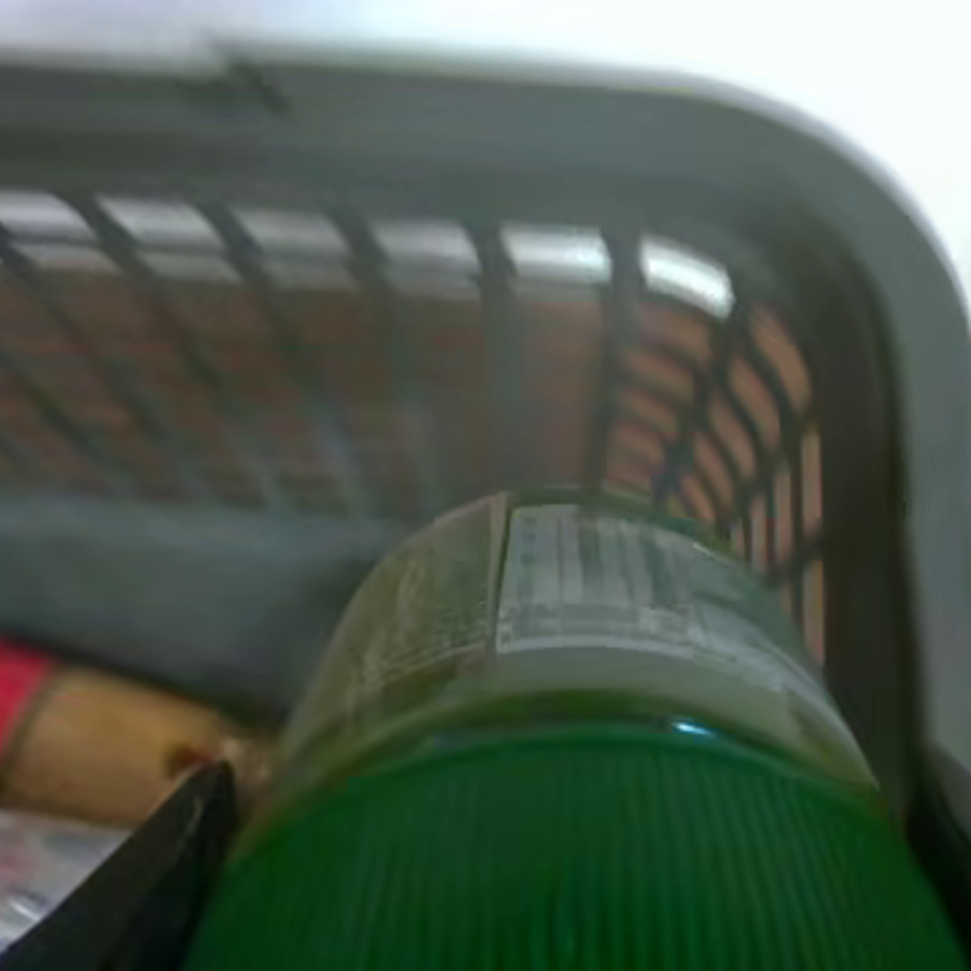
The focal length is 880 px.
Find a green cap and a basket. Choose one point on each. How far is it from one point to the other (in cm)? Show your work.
Green cap: at (586, 845), depth ≈ 6.0 cm
Basket: at (292, 298), depth ≈ 26.9 cm
Difference across the image ≈ 12.4 cm
Depth difference = 26.9 - 6.0 = 20.9 cm
Distance = √(difference across the image² + depth difference²) = √(12.4² + 20.9²) = 24.3 cm
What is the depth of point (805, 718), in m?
0.081
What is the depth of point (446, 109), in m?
0.209
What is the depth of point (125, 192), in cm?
22.6
